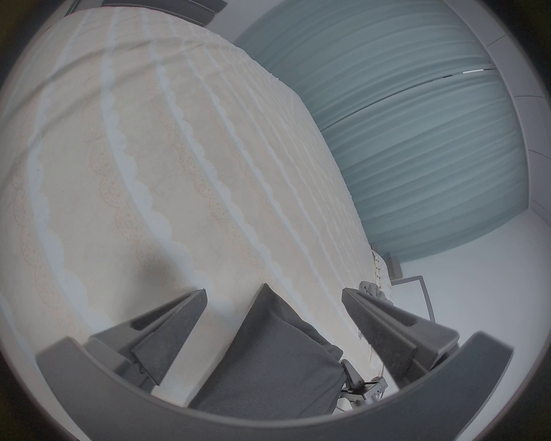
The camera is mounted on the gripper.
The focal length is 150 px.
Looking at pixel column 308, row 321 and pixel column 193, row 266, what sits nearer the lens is pixel column 193, row 266.
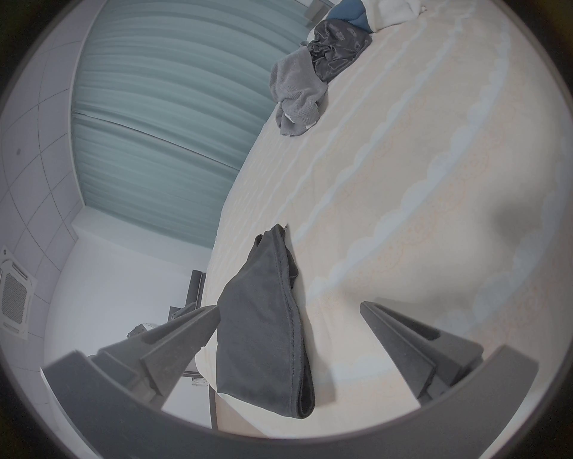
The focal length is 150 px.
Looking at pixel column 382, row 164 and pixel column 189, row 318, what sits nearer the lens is pixel column 189, row 318.
